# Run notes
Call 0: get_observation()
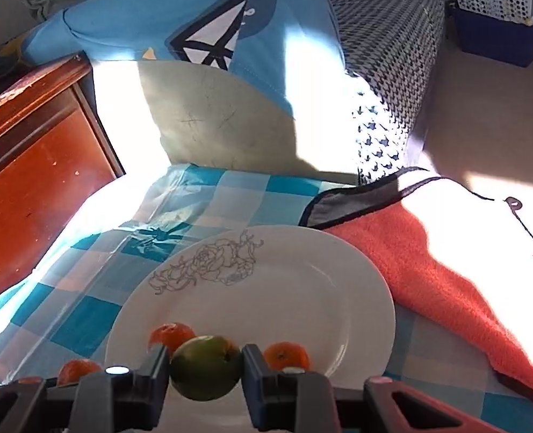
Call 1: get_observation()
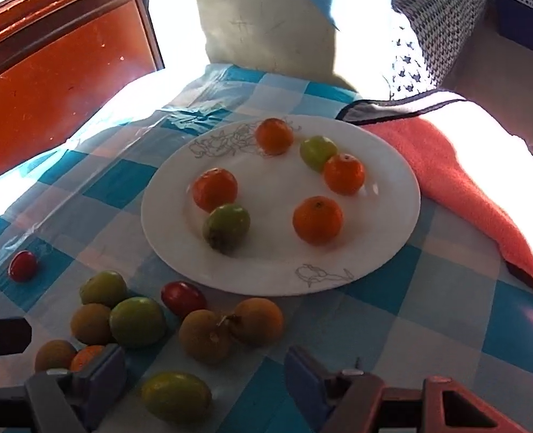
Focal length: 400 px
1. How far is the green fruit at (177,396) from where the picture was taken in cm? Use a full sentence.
Relative to the camera, the green fruit at (177,396) sits at a depth of 17.5 cm.
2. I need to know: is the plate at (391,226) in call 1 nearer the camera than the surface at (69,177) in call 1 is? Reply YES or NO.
YES
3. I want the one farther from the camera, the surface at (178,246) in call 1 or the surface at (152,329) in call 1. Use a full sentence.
Comparing the surface at (152,329) in call 1 and the surface at (178,246) in call 1, the more distant object is the surface at (178,246) in call 1.
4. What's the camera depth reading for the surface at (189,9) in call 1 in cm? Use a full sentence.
The surface at (189,9) in call 1 sits 46.1 cm from the camera.
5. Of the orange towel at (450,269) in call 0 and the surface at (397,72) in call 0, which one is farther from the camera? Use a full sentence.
In terms of distance to the camera, between the surface at (397,72) in call 0 and the orange towel at (450,269) in call 0 the larger belongs to the surface at (397,72) in call 0.
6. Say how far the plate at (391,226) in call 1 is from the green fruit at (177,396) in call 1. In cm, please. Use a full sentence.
The vector from the plate at (391,226) in call 1 to the green fruit at (177,396) in call 1 has a length of 16.7 cm.
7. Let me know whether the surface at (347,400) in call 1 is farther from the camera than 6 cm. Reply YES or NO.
YES
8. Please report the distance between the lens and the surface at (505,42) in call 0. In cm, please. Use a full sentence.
By my estimate, the surface at (505,42) in call 0 is 128.9 cm from the camera.
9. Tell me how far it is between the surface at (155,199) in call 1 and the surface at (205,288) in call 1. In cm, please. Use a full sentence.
Taking depth into account, the surface at (155,199) in call 1 and the surface at (205,288) in call 1 are 9.0 cm apart.
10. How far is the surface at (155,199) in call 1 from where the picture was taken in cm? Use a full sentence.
Seen from the camera, the surface at (155,199) in call 1 lies at a depth of 29.6 cm.
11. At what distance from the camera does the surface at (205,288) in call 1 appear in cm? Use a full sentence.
In camera coordinates, the surface at (205,288) in call 1 has a depth of 24.5 cm.
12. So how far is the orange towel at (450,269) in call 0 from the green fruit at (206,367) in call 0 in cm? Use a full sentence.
The direct distance between the orange towel at (450,269) in call 0 and the green fruit at (206,367) in call 0 works out to 19.8 cm.
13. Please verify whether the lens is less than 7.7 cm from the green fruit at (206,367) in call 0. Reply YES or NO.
NO
